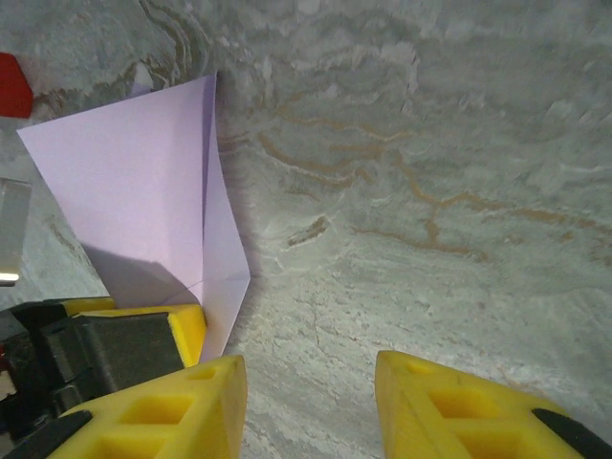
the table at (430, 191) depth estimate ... 12.1 centimeters
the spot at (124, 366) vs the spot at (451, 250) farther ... the spot at (124, 366)
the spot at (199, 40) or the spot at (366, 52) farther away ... the spot at (199, 40)
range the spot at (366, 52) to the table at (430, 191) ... 5.3 centimeters
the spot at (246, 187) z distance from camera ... 17.6 centimeters
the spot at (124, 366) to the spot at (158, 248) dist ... 6.2 centimeters
